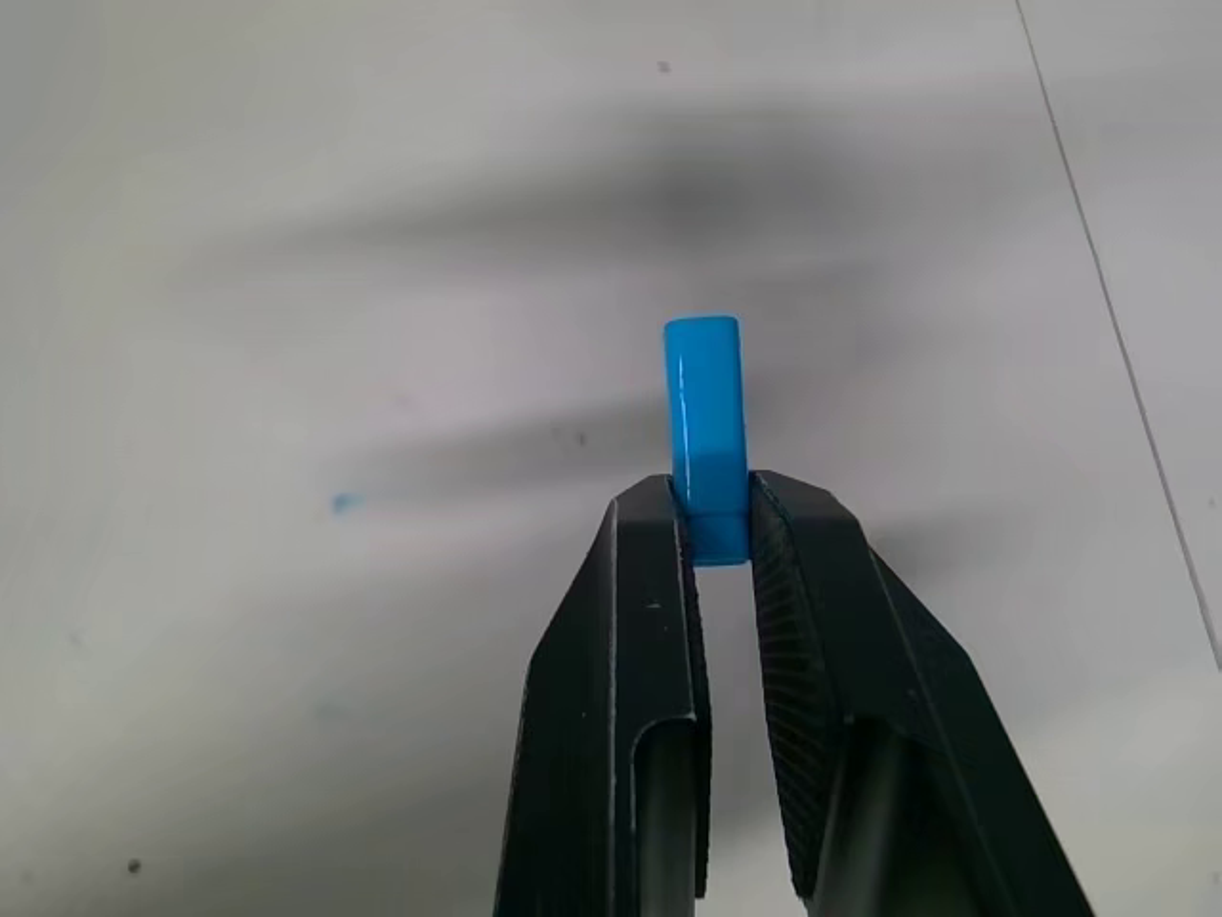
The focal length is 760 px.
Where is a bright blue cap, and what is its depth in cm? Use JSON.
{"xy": [701, 344], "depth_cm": 9.7}
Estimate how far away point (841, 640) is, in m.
0.065
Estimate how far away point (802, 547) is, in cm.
7.4
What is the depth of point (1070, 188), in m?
0.213
